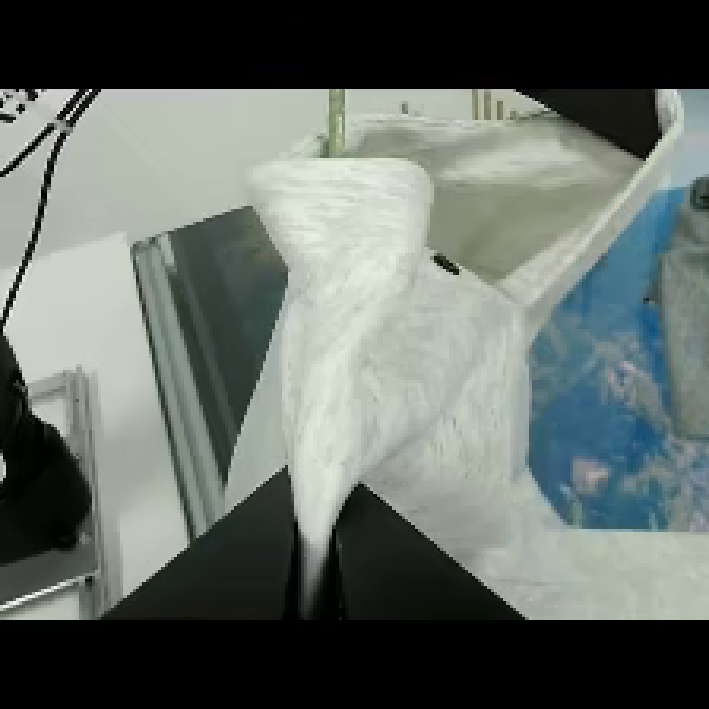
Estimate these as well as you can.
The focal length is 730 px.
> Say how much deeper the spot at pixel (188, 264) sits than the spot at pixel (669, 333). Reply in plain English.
Measured from the camera, the spot at pixel (188, 264) sits behind the spot at pixel (669, 333) by 12.6 inches.
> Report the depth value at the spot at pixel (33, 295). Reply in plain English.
The spot at pixel (33, 295) is at a depth of 41.2 inches.
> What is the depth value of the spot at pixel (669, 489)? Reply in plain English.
The camera's distance to the spot at pixel (669, 489) comes out to 23.9 inches.
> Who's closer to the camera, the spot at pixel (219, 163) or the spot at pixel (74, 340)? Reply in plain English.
Between the spot at pixel (219, 163) and the spot at pixel (74, 340), the one closer to the camera is the spot at pixel (74, 340).
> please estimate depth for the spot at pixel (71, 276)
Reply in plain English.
The estimated depth of the spot at pixel (71, 276) from the camera is 41.9 inches.
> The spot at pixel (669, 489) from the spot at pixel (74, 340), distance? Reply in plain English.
Between the spot at pixel (669, 489) and the spot at pixel (74, 340), the distance is 27.9 inches.
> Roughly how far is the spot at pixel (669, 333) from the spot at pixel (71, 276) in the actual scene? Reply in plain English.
The segment joining the spot at pixel (669, 333) and the spot at pixel (71, 276) has a length of 31.2 inches.
